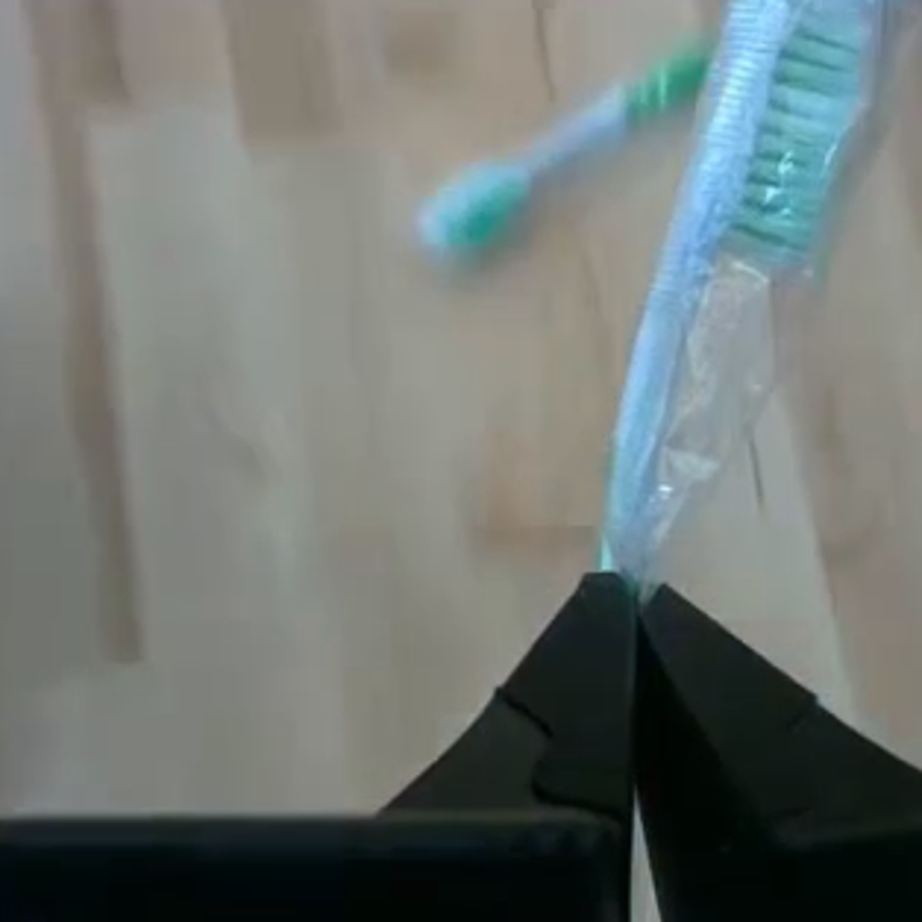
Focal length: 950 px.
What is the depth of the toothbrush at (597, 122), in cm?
33.2
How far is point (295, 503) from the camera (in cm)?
29.4
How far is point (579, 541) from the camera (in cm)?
28.9
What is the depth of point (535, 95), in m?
0.325
